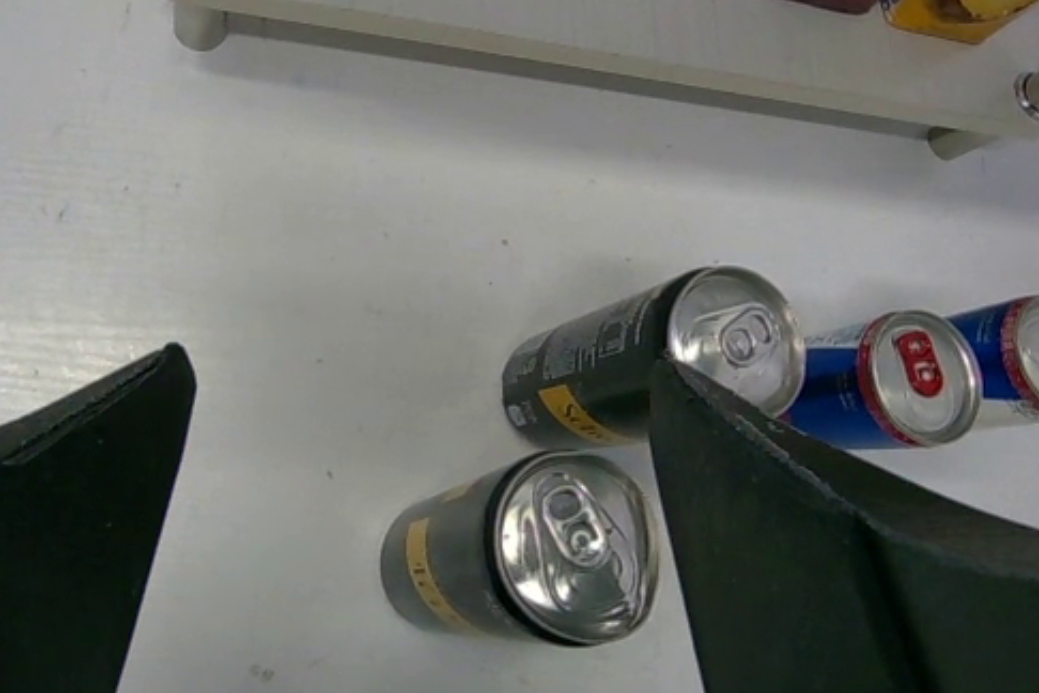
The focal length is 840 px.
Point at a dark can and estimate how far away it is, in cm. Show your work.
Location: (531, 552)
Edge pixels: (519, 463), (519, 638)
Span in the image = 638 - 463 = 175 px
Actual span ~ 5.0 cm
Distance from the camera = focal length * actual span / span in the image = 840 * 5.0 / 175 = 24.0 cm
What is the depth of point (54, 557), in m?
0.100
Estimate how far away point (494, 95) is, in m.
0.445
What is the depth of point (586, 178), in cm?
44.8
